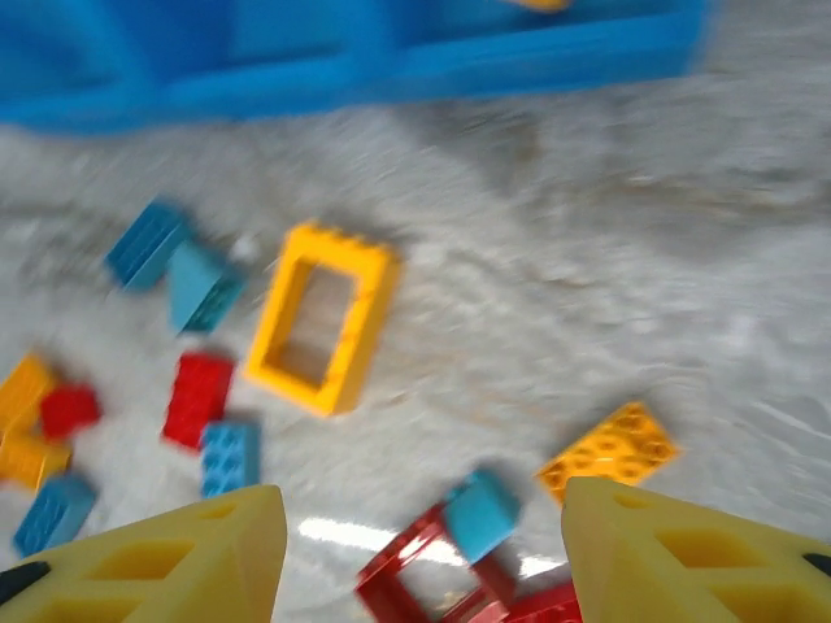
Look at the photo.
Forward distance along the gripper's pointing direction, fingertips to the orange-yellow brick at (x=627, y=447), in cm? Roughly is fine. Answer: About 13 cm
Determine if the end effector, advanced 50 cm along its pointing direction, would still be short of the light blue brick at (x=65, y=500). (Y/N) Answer: N
L/R offset to the orange-yellow brick at (x=627, y=447) from the tips, in cm? Roughly is fine. Answer: Right by 10 cm
Left/right offset of the light blue brick at (x=65, y=500) with respect to the end effector, in cm? Roughly is fine. Answer: Left by 26 cm
